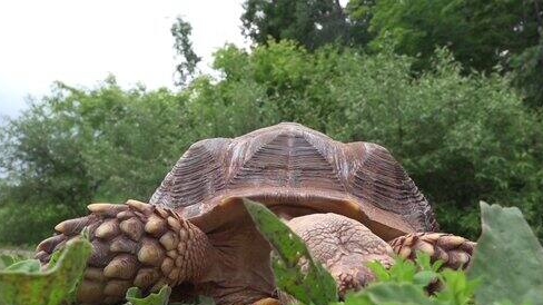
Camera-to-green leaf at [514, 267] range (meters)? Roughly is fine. 0.8 m
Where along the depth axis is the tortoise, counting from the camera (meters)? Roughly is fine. 1.4 m
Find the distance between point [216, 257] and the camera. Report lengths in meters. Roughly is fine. 1.4 m
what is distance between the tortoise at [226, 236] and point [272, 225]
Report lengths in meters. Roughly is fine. 0.5 m
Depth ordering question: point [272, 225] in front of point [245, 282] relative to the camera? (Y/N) Y
